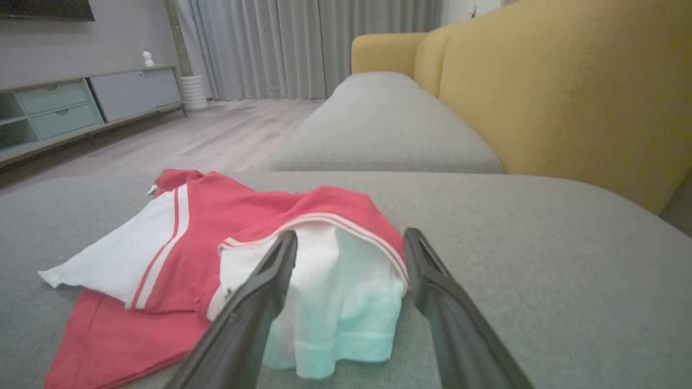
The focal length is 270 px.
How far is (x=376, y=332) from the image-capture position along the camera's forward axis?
0.160 metres

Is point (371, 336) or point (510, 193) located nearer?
point (371, 336)

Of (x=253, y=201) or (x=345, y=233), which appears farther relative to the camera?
(x=253, y=201)

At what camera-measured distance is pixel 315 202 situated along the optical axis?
8.61 inches

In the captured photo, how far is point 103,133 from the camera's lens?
229.7cm

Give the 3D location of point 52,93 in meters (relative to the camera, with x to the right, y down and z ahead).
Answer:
(-1.839, -0.765, 1.553)

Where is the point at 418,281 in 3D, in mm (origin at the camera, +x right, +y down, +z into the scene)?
(23, 21, 85)

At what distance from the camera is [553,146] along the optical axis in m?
0.502

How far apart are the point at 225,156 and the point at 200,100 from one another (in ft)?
6.203

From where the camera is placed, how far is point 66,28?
1815 mm

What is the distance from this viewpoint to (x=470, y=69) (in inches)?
36.89

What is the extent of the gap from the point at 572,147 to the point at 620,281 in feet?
1.236

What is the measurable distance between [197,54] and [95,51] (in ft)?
4.636

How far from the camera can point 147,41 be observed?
2.516m

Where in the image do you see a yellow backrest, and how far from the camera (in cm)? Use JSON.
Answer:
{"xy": [567, 91], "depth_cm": 45.6}

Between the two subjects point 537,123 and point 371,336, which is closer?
point 371,336

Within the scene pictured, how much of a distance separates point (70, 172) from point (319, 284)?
2180 millimetres

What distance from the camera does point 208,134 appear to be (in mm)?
2132
